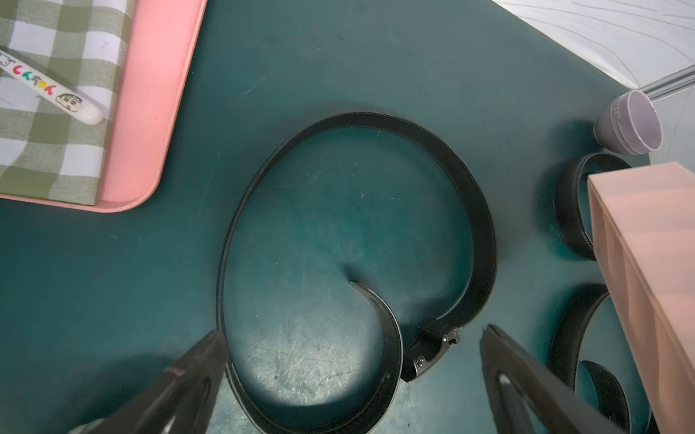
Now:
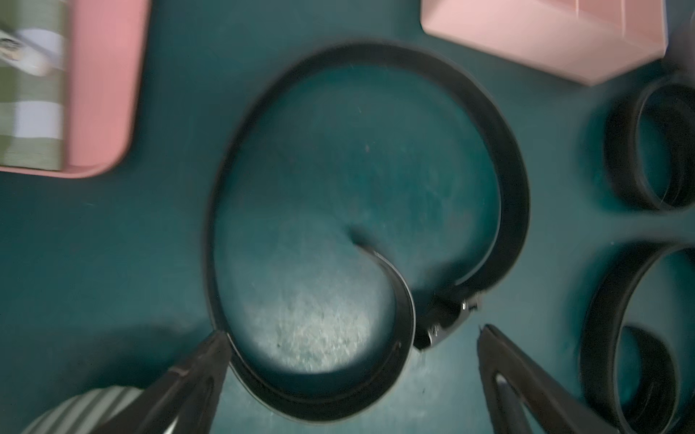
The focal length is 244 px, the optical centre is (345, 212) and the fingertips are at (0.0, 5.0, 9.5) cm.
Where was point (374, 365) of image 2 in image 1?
[364, 397]
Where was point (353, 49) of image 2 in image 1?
[353, 116]
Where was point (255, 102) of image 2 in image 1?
[273, 155]
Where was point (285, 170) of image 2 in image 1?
[291, 212]
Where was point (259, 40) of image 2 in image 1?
[278, 104]
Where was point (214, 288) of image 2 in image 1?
[221, 319]
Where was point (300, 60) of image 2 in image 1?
[311, 123]
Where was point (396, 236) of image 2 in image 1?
[386, 274]
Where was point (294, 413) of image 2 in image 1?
out of view
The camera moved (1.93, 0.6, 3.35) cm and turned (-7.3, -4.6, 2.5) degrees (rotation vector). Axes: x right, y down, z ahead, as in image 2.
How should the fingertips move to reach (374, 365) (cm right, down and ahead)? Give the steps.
In image 1: (364, 397)
Lens distortion: small
Corrected for the turn = (364, 397) rotated by (7.3, 4.6, -2.5) degrees = (388, 352)
Parallax in x = 388 - 374 = 14 px
Pixels from centre = 388 - 345 = 43 px
Depth = (focal length * move right - pixels from centre * move ahead) / parallax = (244 * 1.93 - 43 * 3.35) / 14 = (470.92 - 144.05) / 14 = 326.87 / 14 = 23.3 cm
Right of the camera ≈ 2.8 cm
Down from the camera ≈ 13.7 cm
Offset = (right, down, depth) - fingertips = (2.8, 13.7, 23.3) - (0.0, 5.0, 9.5) = (2.8, 8.7, 13.8) cm
Between the fingers? no
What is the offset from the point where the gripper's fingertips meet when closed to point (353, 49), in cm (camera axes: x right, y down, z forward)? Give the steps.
In image 1: (353, 116)
Lens distortion: small, but non-square pixels can throw off triangulation
Depth ≈ 23.6 cm
Right of the camera ≈ 0.9 cm
Down from the camera ≈ -14.8 cm
Offset = (right, down, depth) - fingertips = (0.9, -14.8, 23.6) - (0.0, 5.0, 9.5) = (0.9, -19.8, 14.1) cm
Between the fingers? no
